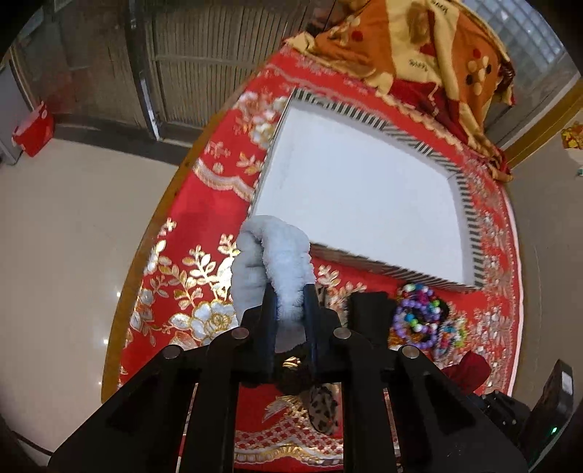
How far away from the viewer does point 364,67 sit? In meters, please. 0.383
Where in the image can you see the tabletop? 204,204
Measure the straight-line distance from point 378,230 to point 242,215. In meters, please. 0.160
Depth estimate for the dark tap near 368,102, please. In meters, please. dark tap not found
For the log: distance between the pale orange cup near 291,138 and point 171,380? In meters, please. no pale orange cup in view
